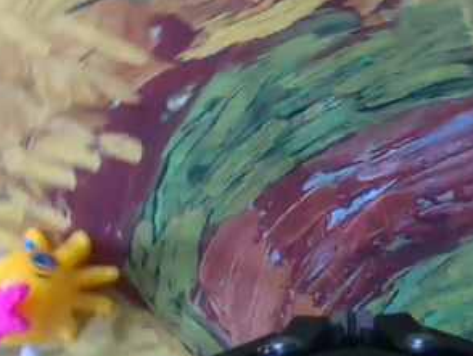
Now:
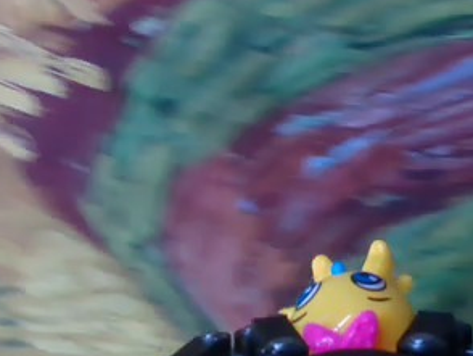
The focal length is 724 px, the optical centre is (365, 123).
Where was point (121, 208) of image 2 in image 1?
[157, 269]
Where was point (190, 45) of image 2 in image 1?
[217, 117]
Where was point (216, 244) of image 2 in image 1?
[246, 295]
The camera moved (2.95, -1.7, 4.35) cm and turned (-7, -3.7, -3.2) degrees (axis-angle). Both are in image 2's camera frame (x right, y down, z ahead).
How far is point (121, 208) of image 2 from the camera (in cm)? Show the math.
In image 1: (157, 269)
Lens distortion: small
With the camera's turn undone = (157, 269) rotated by (7, 3.7, 3.2) degrees = (205, 167)
Shift in x = 205 - 121 = 84 px
Pixels from centre = 205 - 365 = -160 px
Depth = (focal length * move right - pixels from centre * move ahead) / shift = (724 * 2.95 - (-160) * 4.35) / 84 = (2135.8 - (-696)) / 84 = 2831.8 / 84 = 33.7 cm
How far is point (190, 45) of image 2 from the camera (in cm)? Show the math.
In image 1: (217, 117)
Lens distortion: small
With the camera's turn undone = (217, 117) rotated by (7, 3.7, 3.2) degrees = (267, 22)
Shift in x = 267 - 190 = 77 px
Pixels from centre = 267 - 365 = -98 px
Depth = (focal length * move right - pixels from centre * move ahead) / shift = (724 * 2.95 - (-98) * 4.35) / 77 = (2135.8 - (-426.3)) / 77 = 2562.1 / 77 = 33.3 cm
